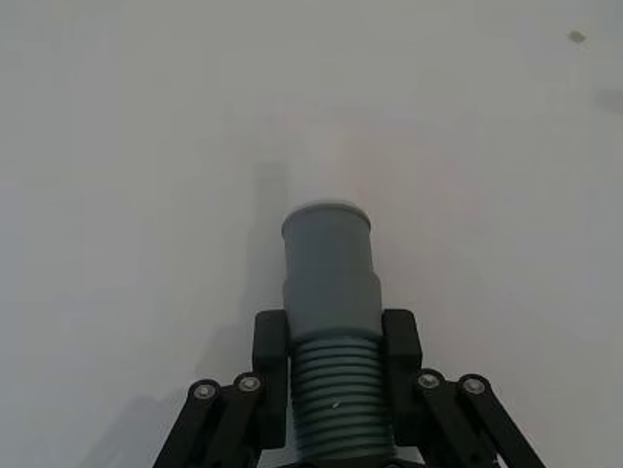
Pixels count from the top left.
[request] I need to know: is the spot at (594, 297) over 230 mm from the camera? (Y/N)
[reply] N
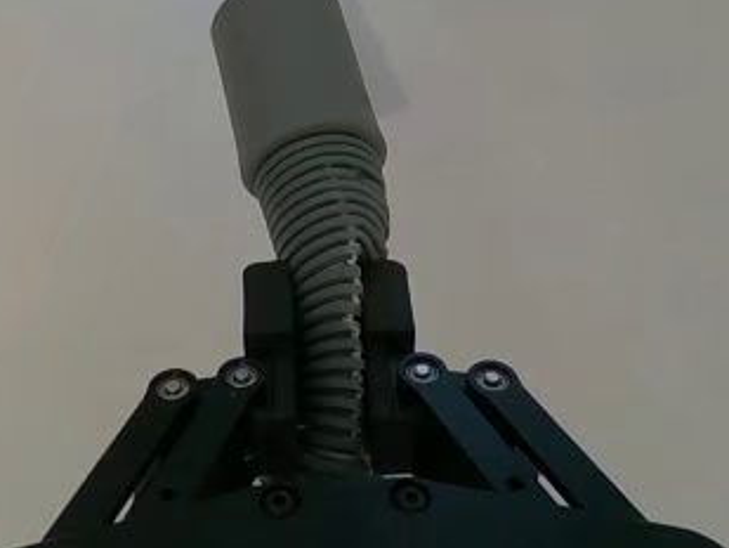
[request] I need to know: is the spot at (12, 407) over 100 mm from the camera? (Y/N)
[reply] Y
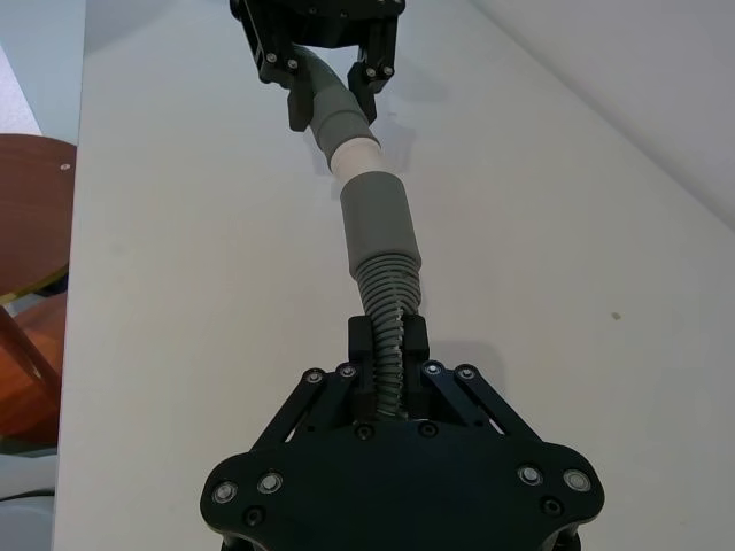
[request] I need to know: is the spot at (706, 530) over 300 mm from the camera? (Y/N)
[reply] N
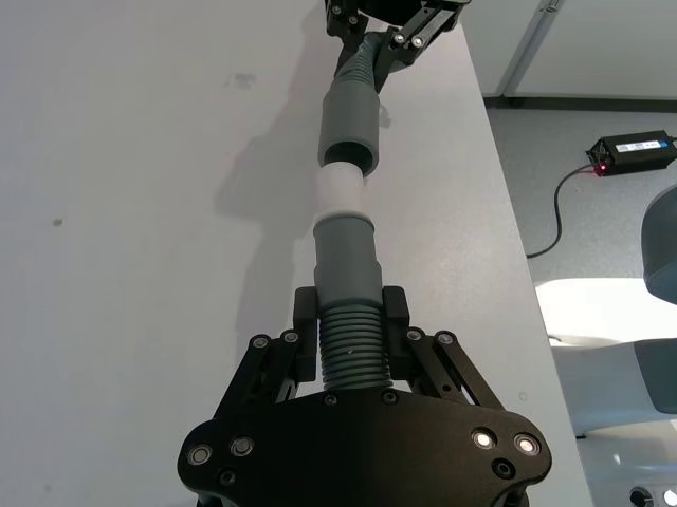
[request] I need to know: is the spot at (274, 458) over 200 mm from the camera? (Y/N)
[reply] N
